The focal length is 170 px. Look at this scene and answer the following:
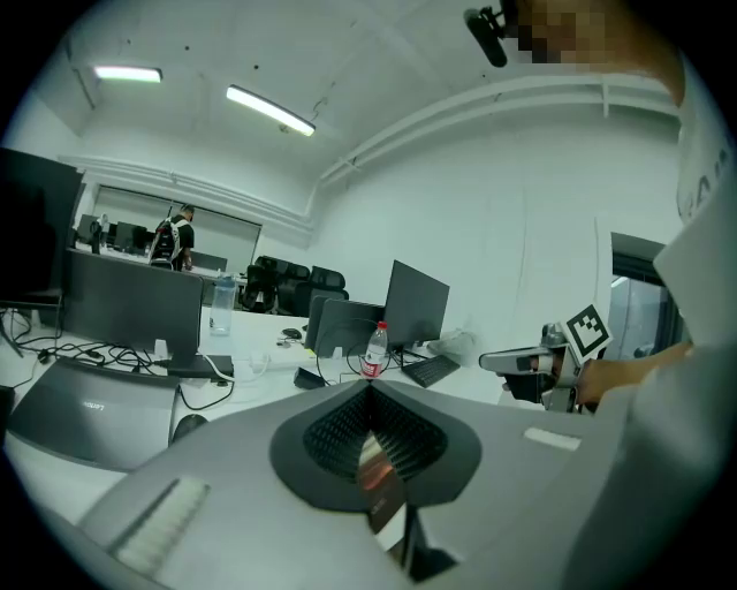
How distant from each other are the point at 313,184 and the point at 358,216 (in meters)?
1.35

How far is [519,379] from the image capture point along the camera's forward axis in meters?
0.19

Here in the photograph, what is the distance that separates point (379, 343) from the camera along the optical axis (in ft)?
1.83

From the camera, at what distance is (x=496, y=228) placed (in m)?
1.07

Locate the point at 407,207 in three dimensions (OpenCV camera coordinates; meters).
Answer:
(0.431, -0.952, 1.760)

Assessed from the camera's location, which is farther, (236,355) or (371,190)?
(371,190)

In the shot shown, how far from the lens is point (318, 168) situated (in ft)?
9.70

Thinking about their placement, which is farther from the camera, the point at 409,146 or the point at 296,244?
the point at 296,244

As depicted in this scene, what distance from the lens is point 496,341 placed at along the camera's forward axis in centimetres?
98.2

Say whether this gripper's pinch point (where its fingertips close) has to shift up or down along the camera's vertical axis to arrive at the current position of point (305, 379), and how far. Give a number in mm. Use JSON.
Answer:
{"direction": "down", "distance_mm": 179}

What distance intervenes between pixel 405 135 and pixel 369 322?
2091mm

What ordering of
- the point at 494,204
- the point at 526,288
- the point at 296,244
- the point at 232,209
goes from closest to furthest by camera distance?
1. the point at 526,288
2. the point at 494,204
3. the point at 232,209
4. the point at 296,244

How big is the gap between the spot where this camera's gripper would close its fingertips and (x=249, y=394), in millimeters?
438

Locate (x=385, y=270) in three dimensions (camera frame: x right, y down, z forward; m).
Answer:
(0.190, -0.267, 1.861)

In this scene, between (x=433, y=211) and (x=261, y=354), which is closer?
(x=261, y=354)

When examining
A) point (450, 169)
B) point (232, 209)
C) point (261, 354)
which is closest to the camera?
point (261, 354)

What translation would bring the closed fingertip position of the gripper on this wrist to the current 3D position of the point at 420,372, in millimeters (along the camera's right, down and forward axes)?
(221, 284, 584)

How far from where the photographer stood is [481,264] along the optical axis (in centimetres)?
113.7

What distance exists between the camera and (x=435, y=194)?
1511 mm

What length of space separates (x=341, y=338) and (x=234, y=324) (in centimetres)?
55.4

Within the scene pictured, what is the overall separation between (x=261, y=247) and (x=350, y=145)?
2.40 metres

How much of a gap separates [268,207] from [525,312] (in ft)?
11.44

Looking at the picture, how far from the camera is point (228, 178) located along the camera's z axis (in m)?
2.07

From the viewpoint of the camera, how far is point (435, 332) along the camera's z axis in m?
1.03

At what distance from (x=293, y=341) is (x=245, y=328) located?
24.5 cm

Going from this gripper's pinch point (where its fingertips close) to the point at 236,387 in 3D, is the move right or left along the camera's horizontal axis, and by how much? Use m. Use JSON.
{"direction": "left", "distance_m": 0.348}

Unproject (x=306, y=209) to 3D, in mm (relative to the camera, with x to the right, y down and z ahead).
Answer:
(-1071, -1513, 2789)
